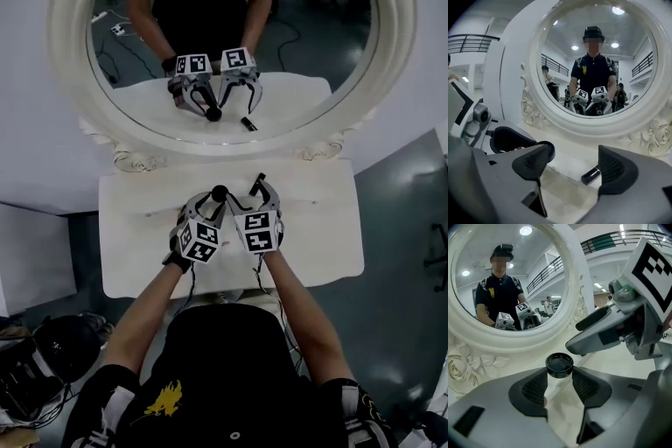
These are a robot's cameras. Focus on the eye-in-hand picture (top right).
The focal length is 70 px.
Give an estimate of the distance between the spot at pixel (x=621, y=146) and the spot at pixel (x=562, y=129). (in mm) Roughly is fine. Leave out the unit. 189
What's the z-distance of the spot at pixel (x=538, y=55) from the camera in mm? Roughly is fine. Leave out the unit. 262
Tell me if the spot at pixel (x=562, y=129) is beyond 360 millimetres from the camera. No
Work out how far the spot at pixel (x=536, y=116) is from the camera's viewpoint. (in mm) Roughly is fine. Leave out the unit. 303
